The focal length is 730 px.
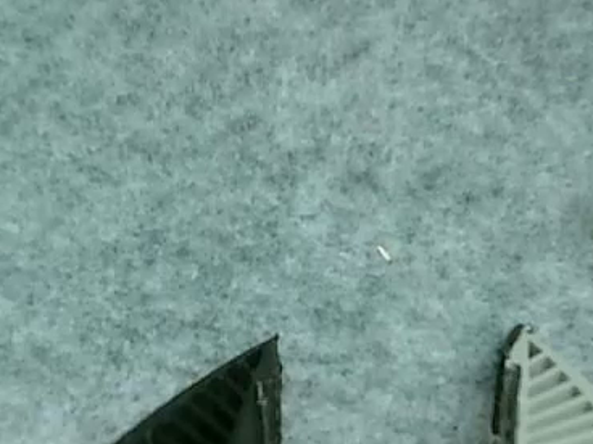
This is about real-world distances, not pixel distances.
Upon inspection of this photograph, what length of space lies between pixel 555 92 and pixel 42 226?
8.8cm

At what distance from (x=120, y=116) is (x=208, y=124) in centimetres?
1.5

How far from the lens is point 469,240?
12.2 centimetres

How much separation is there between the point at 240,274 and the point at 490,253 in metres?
0.043

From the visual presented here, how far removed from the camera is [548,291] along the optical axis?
0.123 meters

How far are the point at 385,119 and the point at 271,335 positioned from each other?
0.041 meters

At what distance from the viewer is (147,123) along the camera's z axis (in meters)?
0.122

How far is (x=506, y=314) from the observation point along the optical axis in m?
0.123

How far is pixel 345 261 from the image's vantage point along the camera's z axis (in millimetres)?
123

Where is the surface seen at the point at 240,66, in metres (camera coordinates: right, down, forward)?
(-0.009, -0.025, 0.121)

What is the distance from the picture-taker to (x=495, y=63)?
0.120 m

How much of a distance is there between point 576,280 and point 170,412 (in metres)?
0.071

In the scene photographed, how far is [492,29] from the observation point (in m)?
0.120

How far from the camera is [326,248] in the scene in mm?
123

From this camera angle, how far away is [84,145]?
4.82 inches

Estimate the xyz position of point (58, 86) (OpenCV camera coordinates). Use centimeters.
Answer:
(-3.9, -2.2, 12.2)

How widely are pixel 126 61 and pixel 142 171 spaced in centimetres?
1.8

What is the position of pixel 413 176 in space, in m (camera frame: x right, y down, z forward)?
(0.020, -0.008, 0.122)
